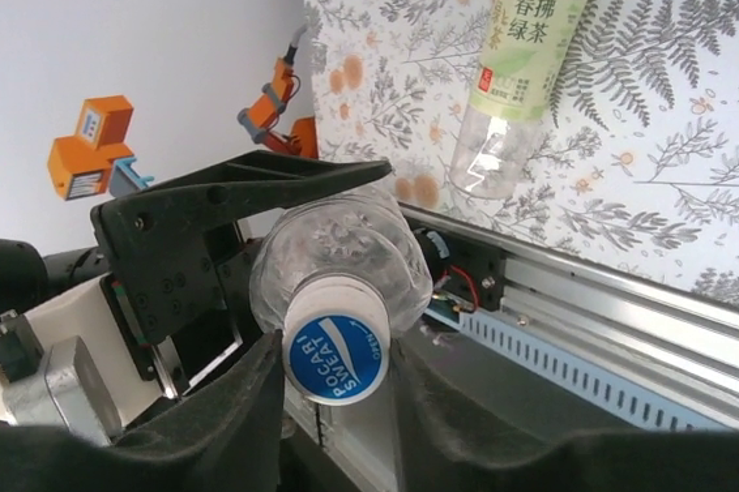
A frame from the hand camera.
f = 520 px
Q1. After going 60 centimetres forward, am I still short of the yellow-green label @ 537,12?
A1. Nope

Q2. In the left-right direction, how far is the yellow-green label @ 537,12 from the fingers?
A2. Right: 134 millimetres

